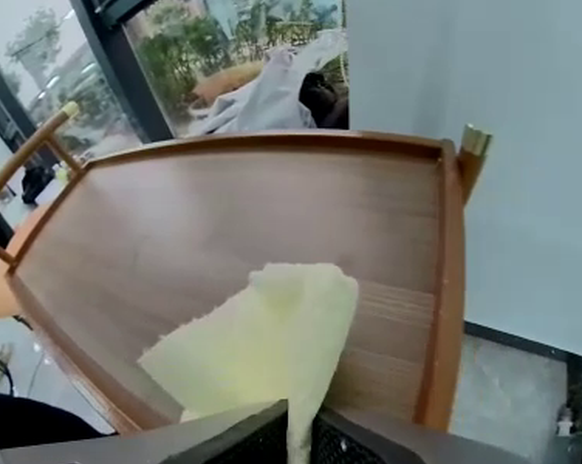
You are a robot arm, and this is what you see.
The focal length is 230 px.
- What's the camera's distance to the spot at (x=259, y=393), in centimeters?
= 9.8
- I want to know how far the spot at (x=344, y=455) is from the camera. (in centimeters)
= 5.7
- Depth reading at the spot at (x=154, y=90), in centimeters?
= 89.2
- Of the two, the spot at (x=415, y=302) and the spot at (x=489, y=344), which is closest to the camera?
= spot at (x=415, y=302)
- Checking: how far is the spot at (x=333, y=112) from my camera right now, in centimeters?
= 53.7
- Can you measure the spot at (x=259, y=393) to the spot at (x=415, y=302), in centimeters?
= 9.8
